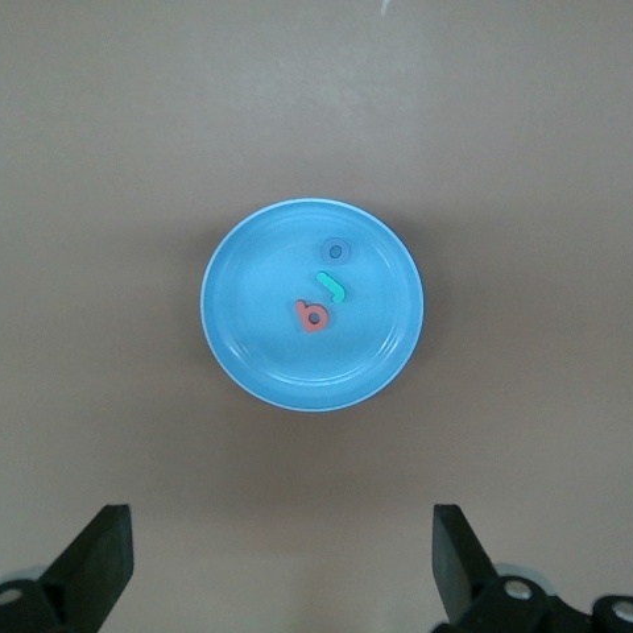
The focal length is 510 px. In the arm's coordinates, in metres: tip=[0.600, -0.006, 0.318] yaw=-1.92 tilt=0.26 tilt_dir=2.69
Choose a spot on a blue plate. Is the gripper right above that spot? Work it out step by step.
Blue plate: pixel (314, 296)
Spot straight below the gripper: (314, 271)
Offset right in the picture: about 0.001 m
Offset up in the picture: about -0.022 m
Picture right, in the arm's axes = (cos(yaw), sin(yaw)) = (cos(-1.92), sin(-1.92)) = (-0.342, -0.940)
Picture up, in the arm's axes = (-sin(yaw), cos(yaw)) = (0.940, -0.342)
Move = offset right * picture right + offset up * picture up = 0.001 * (-0.342, -0.940) + (-0.022) * (0.940, -0.342) = (-0.021, 0.007) m
New position = tip + move = (0.600, -0.006) + (-0.021, 0.007) = (0.579, 0.001) m
Length of the move = sqrt((-0.021)^2 + 0.007^2) = 0.022 m
Lined up (within 0.02 m)? 0.022 >= 0.02, so no
